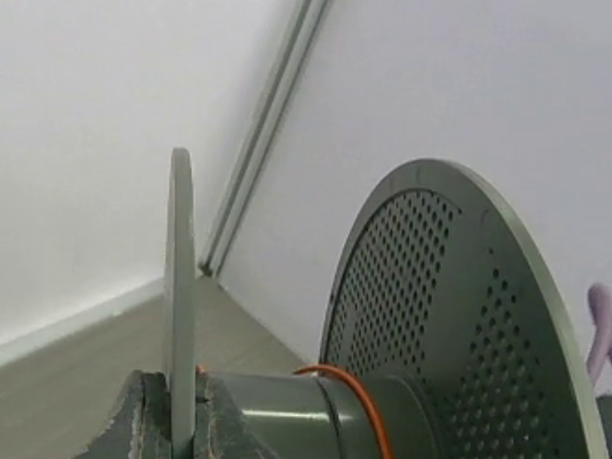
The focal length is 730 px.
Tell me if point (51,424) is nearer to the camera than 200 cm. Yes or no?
yes
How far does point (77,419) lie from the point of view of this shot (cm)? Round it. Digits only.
77
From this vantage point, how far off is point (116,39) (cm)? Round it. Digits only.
70
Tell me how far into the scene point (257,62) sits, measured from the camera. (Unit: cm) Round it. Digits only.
91
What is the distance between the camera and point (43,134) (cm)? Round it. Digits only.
69
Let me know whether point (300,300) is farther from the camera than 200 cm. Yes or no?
no
